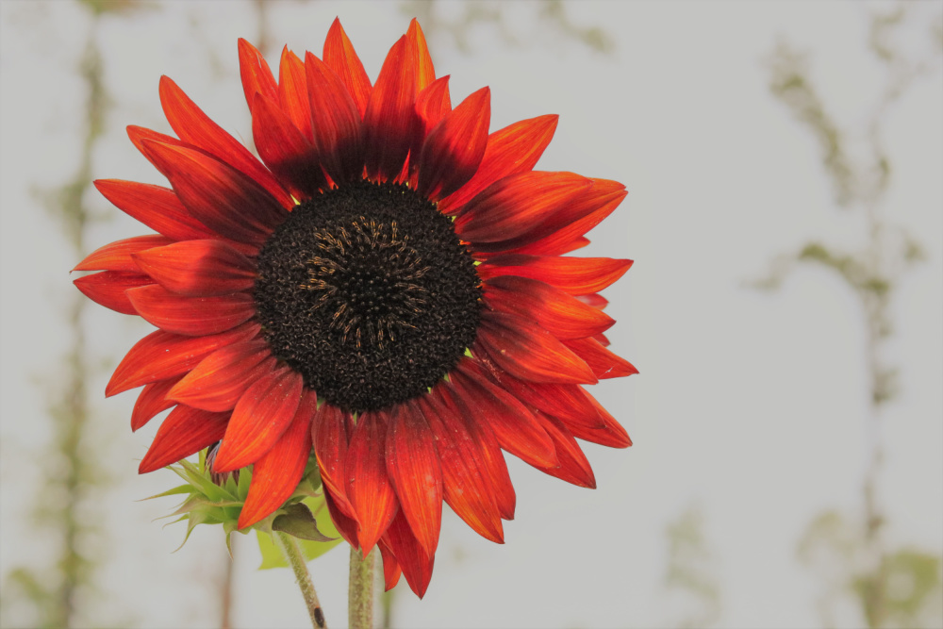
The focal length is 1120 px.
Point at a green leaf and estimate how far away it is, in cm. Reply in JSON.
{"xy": [299, 523], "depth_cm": 28.6}
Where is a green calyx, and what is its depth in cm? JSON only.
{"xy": [232, 501], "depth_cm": 29.3}
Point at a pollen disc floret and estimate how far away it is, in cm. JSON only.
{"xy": [367, 294], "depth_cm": 29.2}
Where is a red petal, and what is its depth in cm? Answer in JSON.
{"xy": [557, 271], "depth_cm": 29.9}
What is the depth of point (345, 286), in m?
0.29
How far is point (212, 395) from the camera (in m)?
0.28
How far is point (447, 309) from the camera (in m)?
0.30
